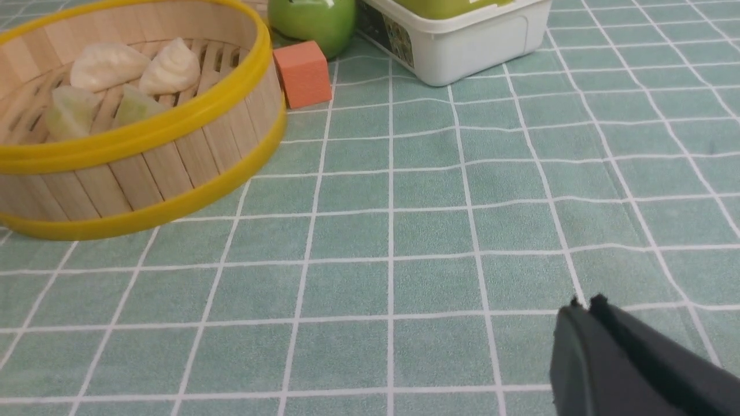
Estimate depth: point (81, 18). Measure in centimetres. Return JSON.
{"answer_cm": 42.3}

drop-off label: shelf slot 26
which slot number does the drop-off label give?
slot 26

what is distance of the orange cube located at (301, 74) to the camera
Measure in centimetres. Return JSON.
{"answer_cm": 39.9}

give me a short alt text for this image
Dumplings in a steamer on a table

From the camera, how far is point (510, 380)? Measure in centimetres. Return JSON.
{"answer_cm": 23.4}

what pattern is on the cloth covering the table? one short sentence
It has a grid of white lines on a green background.

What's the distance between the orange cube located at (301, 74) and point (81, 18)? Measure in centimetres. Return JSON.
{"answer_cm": 18.9}

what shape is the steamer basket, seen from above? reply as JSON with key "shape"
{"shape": "round"}

